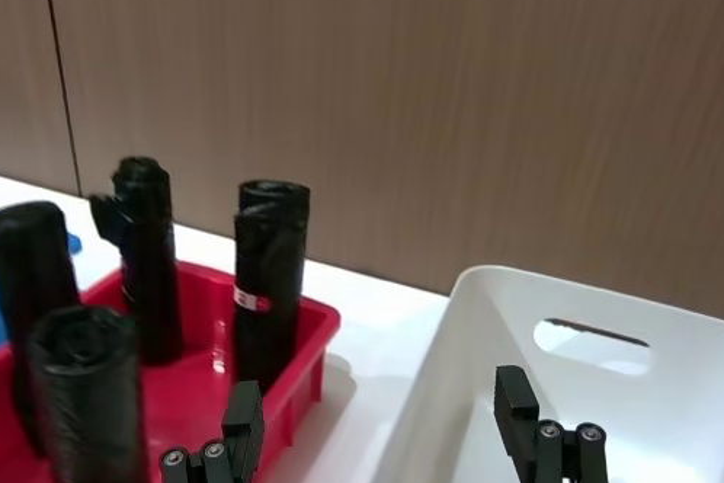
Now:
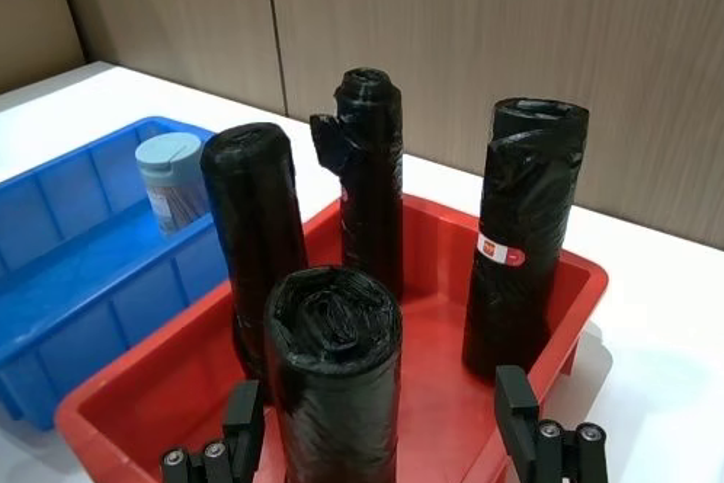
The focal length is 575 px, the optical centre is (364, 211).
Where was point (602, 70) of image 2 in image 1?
[346, 158]
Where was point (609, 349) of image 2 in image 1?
[355, 379]
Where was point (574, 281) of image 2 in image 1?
[313, 321]
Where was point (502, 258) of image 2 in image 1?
[253, 305]
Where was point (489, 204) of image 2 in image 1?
[240, 263]
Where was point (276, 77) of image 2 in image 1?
[69, 161]
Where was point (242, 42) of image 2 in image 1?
[33, 127]
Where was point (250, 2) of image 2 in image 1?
[42, 90]
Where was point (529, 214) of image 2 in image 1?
[269, 268]
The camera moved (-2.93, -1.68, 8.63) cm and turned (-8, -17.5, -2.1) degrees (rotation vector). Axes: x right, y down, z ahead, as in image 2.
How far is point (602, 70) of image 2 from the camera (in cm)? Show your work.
In image 1: (346, 158)
Lens distortion: small
Without the rotation = (346, 158) rotated by (8, 17.5, 2.1) degrees = (531, 74)
Parallax in x = 531 - 602 = -71 px
Pixels from centre = 531 - 364 = 167 px
Depth = (focal length * move right - pixels from centre * move ahead) / parallax = (575 * (-2.93) - 167 * 8.63) / (-71) = (-1684.75 - 1441.21) / (-71) = -3125.96 / (-71) = 44.0 cm
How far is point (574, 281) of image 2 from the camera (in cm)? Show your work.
In image 1: (313, 321)
Lens distortion: small
Without the rotation = (313, 321) rotated by (8, 17.5, 2.1) degrees = (488, 241)
Parallax in x = 488 - 574 = -86 px
Pixels from centre = 488 - 364 = 124 px
Depth = (focal length * move right - pixels from centre * move ahead) / parallax = (575 * (-2.93) - 124 * 8.63) / (-86) = (-1684.75 - 1070.12) / (-86) = -2754.87 / (-86) = 32.0 cm
